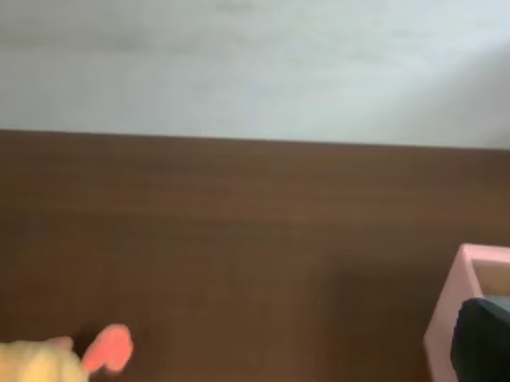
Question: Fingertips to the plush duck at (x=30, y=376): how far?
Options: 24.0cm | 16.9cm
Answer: 24.0cm

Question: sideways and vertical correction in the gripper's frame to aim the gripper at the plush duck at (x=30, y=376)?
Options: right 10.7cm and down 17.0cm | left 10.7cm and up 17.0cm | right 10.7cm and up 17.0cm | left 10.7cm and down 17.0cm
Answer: left 10.7cm and down 17.0cm

